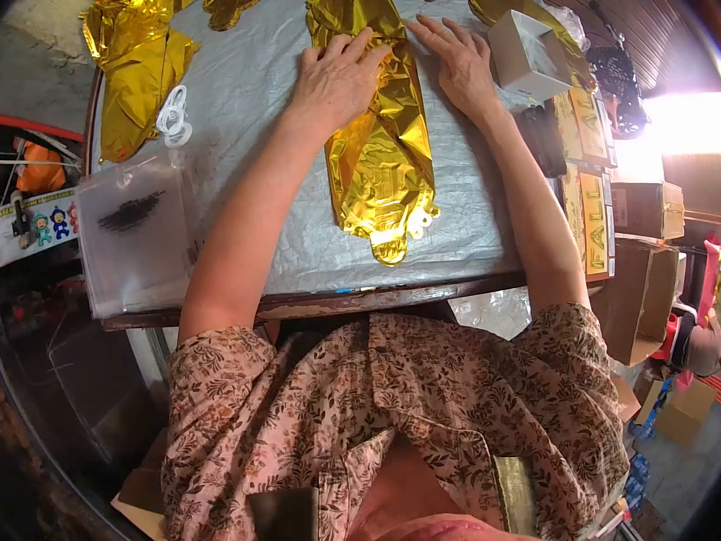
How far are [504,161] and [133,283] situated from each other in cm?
51.1

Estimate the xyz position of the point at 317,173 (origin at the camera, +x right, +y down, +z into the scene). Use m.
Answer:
(-0.050, -0.114, 0.311)

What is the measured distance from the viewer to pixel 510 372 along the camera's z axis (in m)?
0.262

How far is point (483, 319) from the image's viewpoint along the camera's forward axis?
120.0 centimetres

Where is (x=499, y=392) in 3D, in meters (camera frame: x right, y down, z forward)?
(0.135, 0.116, 0.223)

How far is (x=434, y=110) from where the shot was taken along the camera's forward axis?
31.3 cm

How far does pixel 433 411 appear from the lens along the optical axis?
0.221m

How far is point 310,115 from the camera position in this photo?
9.58 inches

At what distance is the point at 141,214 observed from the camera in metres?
0.281

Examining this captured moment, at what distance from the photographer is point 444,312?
0.505 meters

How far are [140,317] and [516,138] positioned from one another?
1.809ft

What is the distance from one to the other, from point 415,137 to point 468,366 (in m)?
0.271

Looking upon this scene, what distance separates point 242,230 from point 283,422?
0.571ft

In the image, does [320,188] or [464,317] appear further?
[464,317]

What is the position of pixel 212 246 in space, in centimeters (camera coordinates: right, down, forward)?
(-14.2, -2.3, 24.1)

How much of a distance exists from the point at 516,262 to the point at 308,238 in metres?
0.288

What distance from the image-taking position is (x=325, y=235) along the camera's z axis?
32.3 cm

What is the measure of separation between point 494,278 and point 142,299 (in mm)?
486

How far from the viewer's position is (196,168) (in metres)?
0.289
